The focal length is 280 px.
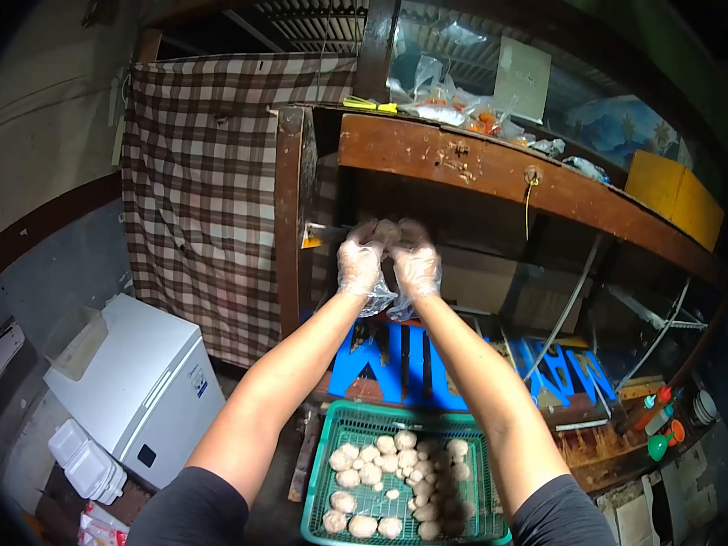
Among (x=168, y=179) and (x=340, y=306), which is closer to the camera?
(x=340, y=306)

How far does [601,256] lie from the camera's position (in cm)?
66.5

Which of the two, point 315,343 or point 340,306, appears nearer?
point 315,343

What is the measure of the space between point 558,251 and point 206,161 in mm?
1076

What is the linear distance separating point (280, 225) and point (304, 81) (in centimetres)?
49.3

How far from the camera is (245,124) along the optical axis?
2.114 feet

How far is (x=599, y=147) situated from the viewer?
5.020 feet

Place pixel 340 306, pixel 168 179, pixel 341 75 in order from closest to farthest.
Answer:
pixel 340 306 → pixel 341 75 → pixel 168 179

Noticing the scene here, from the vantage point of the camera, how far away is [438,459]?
48.5 centimetres

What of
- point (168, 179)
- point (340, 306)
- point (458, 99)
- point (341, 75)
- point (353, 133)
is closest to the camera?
point (353, 133)

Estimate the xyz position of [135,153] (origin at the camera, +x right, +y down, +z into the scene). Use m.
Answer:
(-0.809, -0.414, 0.673)

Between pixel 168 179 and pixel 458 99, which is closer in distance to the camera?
pixel 458 99

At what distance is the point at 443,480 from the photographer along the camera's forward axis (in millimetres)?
454

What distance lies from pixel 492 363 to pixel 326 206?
0.60 metres

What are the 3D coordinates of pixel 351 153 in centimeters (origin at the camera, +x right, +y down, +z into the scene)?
(-1.6, -14.4, 31.7)

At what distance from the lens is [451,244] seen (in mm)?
696

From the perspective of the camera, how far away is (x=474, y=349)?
33.1 cm

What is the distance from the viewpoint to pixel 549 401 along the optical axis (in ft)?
1.72

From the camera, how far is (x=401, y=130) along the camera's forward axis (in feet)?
0.97

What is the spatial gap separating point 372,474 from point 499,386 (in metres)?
0.35

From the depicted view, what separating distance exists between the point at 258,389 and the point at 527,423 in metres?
0.31

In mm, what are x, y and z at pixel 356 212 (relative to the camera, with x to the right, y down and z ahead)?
(-19, -152, 695)

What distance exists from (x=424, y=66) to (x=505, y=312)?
0.72 m
